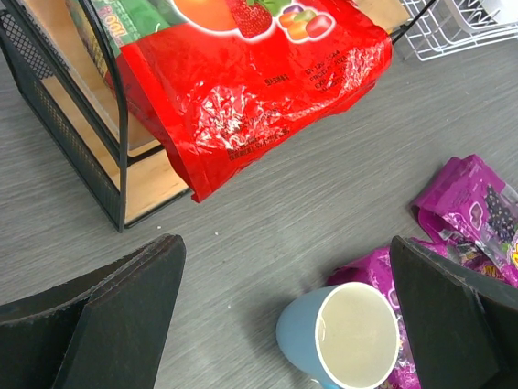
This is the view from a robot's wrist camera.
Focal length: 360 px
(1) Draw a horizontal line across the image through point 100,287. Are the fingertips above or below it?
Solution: above
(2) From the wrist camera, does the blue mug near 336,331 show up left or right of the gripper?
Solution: right
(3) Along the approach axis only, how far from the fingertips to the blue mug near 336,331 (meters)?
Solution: 0.042 m
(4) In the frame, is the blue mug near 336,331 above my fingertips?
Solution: no
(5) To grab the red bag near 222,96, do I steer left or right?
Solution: left
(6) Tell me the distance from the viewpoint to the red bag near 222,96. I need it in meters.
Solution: 0.157 m
